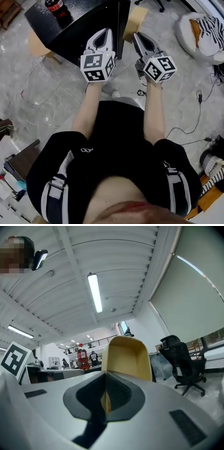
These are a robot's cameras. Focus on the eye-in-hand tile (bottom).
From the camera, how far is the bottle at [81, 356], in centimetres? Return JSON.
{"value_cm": 34.9}

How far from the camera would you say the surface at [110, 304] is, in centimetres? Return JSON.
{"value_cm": 232.9}

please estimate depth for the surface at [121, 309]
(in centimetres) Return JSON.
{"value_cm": 276.8}

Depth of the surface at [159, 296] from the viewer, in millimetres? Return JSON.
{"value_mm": 1649}

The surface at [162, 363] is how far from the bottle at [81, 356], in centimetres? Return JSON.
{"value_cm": 198.6}

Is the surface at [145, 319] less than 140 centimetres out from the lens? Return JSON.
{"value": false}

